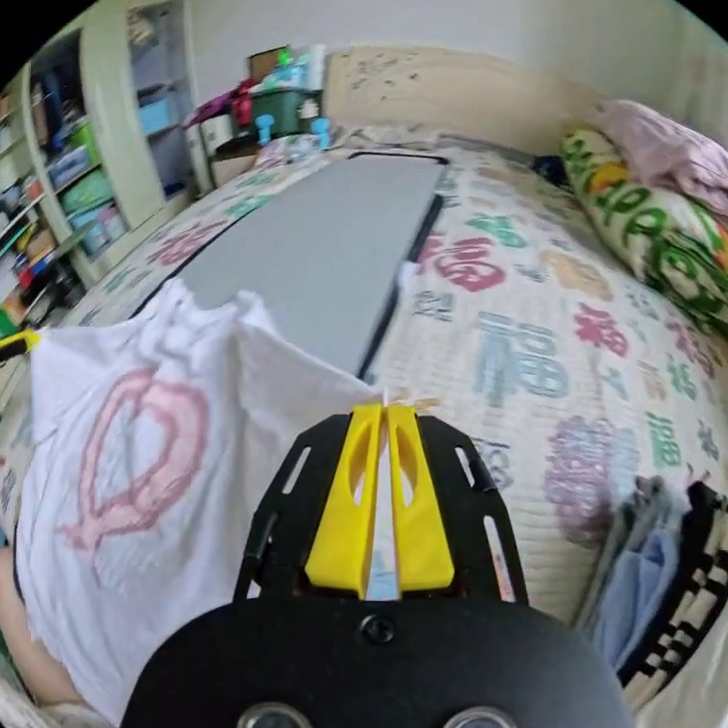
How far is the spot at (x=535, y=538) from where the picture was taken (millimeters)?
305mm

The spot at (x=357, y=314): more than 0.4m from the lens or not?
yes

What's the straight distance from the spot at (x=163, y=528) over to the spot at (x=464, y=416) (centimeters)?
51.5cm

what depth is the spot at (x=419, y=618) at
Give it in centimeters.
3.8cm

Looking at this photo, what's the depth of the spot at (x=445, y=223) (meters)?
0.879m

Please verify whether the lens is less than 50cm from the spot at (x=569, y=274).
no

